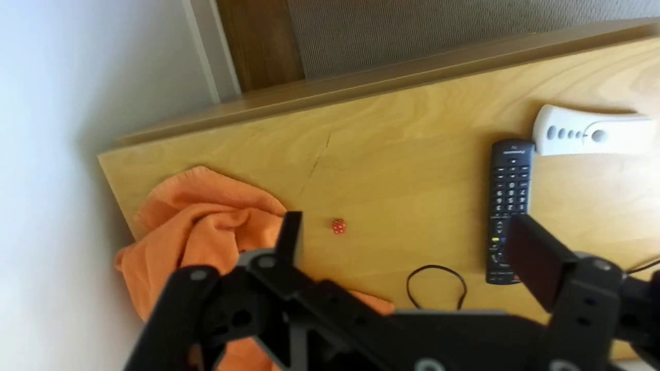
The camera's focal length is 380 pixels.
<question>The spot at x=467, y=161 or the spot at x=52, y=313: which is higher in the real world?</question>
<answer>The spot at x=52, y=313</answer>
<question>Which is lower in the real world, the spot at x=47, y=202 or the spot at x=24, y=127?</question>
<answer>The spot at x=24, y=127</answer>
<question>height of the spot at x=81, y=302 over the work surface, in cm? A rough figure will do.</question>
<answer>Approximately 9 centimeters</answer>
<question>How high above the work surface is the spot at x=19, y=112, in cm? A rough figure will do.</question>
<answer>Approximately 4 centimeters</answer>
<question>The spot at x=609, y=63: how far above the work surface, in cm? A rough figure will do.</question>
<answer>Approximately 0 centimeters</answer>
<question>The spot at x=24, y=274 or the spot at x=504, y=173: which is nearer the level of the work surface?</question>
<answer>The spot at x=504, y=173</answer>
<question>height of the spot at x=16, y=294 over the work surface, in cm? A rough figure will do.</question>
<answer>Approximately 15 centimeters</answer>
